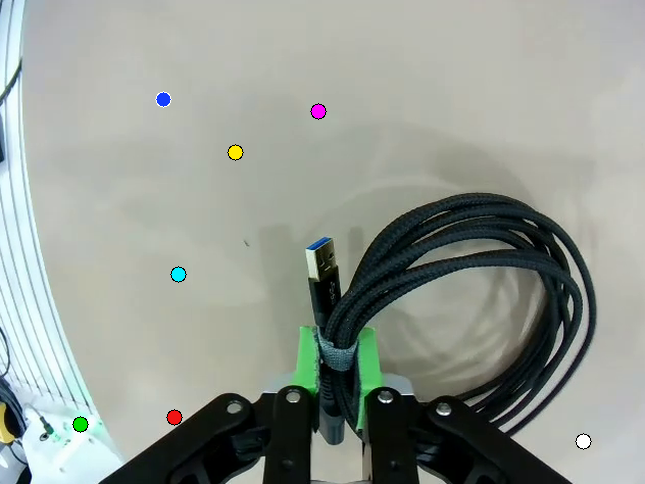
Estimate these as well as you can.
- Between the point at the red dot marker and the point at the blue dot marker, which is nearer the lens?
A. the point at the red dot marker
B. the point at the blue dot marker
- B
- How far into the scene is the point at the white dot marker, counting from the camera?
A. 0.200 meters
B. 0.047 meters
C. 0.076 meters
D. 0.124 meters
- A
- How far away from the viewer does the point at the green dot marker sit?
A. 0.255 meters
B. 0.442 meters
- B
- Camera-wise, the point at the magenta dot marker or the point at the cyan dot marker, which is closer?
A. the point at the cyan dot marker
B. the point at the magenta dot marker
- B
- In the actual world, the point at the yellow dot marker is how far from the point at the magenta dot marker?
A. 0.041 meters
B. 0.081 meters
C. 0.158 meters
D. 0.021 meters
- A
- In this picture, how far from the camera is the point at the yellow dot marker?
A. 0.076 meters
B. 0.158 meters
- B
